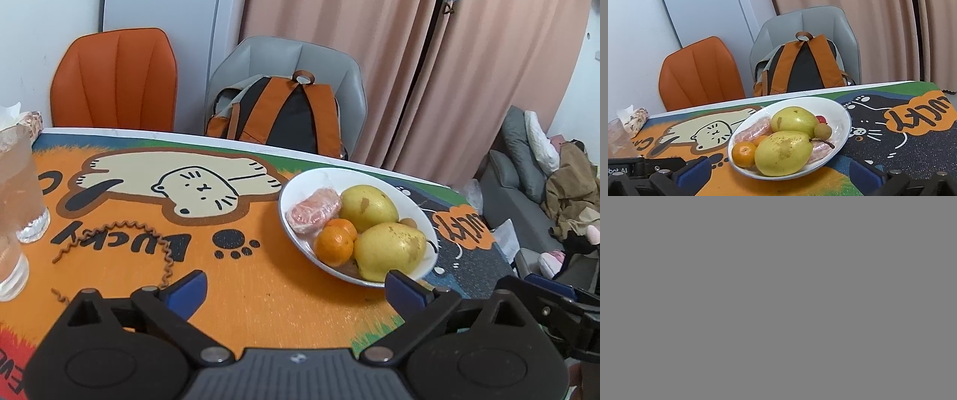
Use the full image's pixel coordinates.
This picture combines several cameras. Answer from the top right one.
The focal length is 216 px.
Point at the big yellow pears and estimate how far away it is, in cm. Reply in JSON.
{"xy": [783, 154], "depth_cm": 25.9}
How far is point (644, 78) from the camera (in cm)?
99.3
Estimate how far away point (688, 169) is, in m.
0.10
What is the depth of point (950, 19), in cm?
107.6
